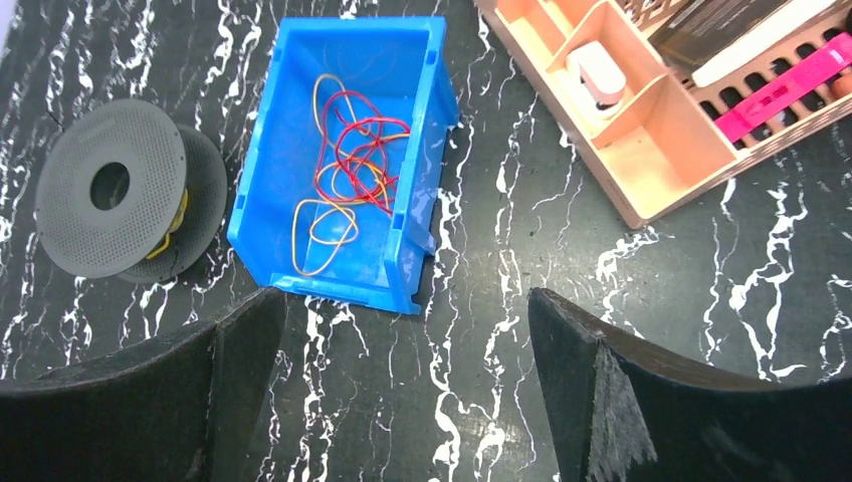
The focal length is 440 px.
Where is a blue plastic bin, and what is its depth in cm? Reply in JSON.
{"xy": [380, 52], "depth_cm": 39.5}
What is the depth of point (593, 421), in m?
0.094
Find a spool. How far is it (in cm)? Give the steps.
Location: (129, 215)
Opposite edges: (40, 180), (225, 202)
Size in the image = sqrt((225 - 40)^2 + (202 - 180)^2) = 186 px
Actual size: about 20.3 cm
Distance = focal length * actual size / size in the image = 440 * 20.3 / 186 = 48.0 cm
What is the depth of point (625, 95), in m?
0.374
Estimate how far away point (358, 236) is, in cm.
44.9
